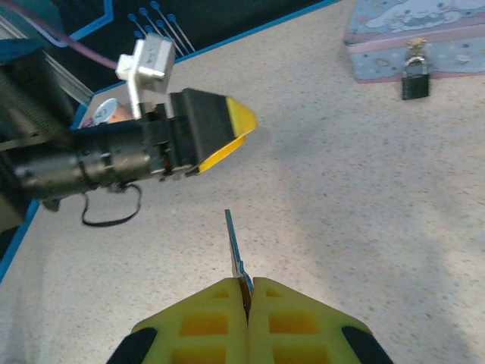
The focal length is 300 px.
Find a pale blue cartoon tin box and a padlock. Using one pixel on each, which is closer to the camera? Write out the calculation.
Pale blue cartoon tin box: at (450, 26), depth ~ 32.9 cm
Padlock: at (414, 83), depth ~ 37.6 cm
Comparison: 32.9 < 37.6
Closer: pale blue cartoon tin box
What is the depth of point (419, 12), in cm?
36.0
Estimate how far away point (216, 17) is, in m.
0.672
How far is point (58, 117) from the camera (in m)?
0.218
